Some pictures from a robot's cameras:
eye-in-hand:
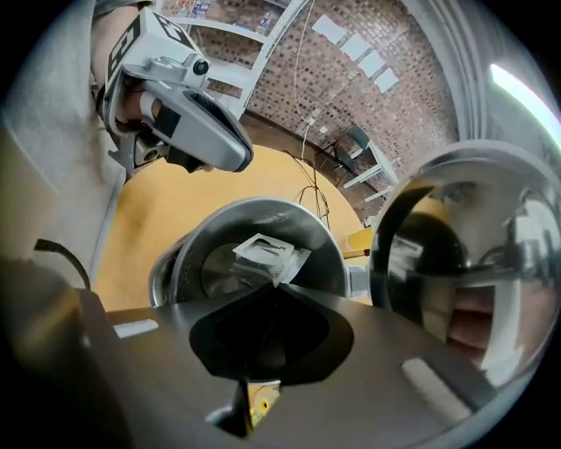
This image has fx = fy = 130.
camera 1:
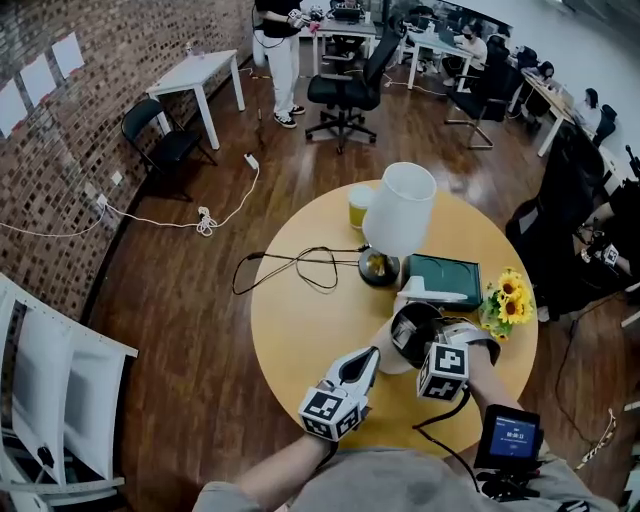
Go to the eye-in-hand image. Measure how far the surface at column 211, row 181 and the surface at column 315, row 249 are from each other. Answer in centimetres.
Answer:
Best guess: 29.8 centimeters.
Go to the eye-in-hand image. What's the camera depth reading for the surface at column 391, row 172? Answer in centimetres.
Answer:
Maybe 165.3 centimeters.
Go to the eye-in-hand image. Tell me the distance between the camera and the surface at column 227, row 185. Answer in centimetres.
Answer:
Roughly 32.3 centimeters from the viewpoint.
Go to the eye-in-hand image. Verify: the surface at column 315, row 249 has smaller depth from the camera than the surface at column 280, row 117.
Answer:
yep
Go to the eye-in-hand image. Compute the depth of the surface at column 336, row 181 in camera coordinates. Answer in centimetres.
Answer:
The depth is 201.4 centimeters.
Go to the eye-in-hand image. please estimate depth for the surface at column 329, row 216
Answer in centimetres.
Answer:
About 47.2 centimeters.
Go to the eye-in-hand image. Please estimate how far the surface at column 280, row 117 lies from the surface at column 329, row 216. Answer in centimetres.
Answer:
Around 184.4 centimeters.
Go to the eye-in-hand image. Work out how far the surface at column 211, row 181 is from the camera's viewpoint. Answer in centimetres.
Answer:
Around 30.5 centimeters.
